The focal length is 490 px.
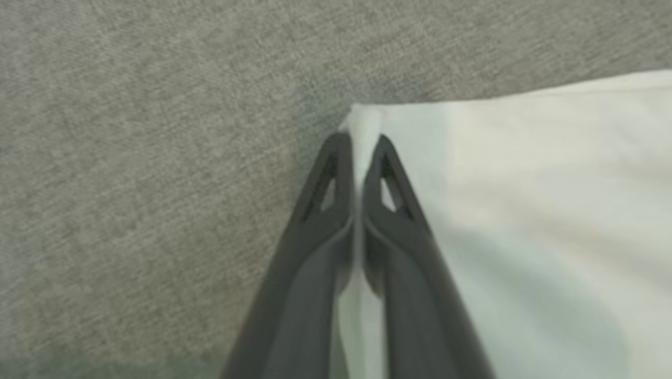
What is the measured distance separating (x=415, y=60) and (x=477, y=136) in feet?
0.08

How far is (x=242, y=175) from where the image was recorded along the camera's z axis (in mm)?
114

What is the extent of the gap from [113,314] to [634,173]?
0.414ft

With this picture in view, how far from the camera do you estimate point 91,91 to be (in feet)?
0.38

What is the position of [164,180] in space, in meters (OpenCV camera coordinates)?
(-0.039, -0.002, 0.114)

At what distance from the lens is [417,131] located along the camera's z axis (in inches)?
4.59

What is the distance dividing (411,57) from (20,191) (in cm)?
9.7

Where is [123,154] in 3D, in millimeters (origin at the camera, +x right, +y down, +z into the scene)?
(-49, -8, 114)

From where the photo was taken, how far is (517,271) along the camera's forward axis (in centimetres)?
11.7

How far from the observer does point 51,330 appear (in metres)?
0.11

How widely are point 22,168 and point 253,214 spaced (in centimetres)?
5.5

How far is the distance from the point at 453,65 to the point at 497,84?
1.2 cm

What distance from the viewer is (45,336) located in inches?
4.40

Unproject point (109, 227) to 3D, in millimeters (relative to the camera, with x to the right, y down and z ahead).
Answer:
(-51, 8, 113)

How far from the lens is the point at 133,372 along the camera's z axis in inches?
4.40

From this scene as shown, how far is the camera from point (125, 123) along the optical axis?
11.4cm

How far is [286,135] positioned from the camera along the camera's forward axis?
0.12m

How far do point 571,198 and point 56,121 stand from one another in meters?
0.12
